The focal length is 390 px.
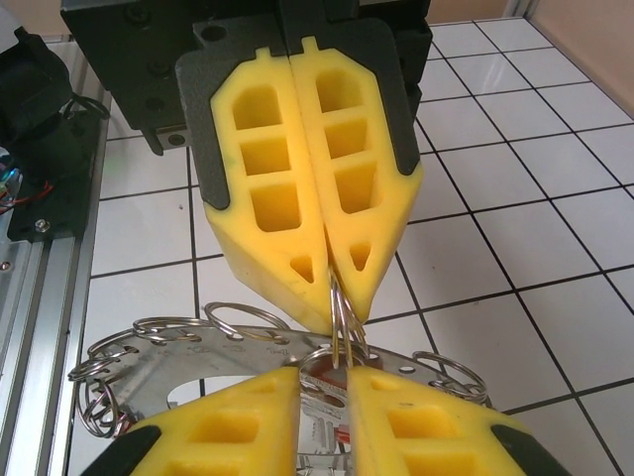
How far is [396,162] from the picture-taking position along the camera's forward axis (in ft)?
0.297

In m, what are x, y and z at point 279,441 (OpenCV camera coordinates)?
(-0.006, 0.031, 0.061)

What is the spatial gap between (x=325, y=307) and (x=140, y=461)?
44 mm

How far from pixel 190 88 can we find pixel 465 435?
8.8cm

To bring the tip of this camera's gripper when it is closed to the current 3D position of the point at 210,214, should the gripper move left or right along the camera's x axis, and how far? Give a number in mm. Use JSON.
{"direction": "left", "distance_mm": 25}

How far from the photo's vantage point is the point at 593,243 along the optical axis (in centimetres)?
41.3

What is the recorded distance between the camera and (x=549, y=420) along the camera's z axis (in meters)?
0.311

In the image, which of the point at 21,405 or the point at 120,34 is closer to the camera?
the point at 120,34

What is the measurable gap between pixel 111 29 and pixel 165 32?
0.042 ft

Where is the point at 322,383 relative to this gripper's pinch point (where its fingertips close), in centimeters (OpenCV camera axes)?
(-0.1, 0.4, 1.3)

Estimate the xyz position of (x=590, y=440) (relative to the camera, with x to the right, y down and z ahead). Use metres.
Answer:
(0.214, 0.155, 0.303)

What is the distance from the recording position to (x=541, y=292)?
37.8 cm

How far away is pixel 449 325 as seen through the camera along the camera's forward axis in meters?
0.355

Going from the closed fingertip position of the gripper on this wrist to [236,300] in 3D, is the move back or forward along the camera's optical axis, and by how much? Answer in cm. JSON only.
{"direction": "forward", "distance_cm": 26.9}

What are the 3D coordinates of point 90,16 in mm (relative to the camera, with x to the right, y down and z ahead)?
(-54, -54, 92)

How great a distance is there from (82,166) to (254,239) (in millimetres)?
442

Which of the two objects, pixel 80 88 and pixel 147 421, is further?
pixel 80 88

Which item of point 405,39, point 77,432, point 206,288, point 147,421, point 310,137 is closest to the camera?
point 147,421

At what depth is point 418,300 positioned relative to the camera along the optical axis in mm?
369

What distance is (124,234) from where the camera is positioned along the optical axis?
40.2cm

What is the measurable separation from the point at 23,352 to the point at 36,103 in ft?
0.725

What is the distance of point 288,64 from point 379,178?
3.4cm

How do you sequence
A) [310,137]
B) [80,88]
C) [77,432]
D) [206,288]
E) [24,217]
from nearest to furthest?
[310,137]
[77,432]
[206,288]
[24,217]
[80,88]

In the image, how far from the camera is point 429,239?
411 mm

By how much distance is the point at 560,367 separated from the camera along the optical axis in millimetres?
336

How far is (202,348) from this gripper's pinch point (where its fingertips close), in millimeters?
42

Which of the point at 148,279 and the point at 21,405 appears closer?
the point at 21,405
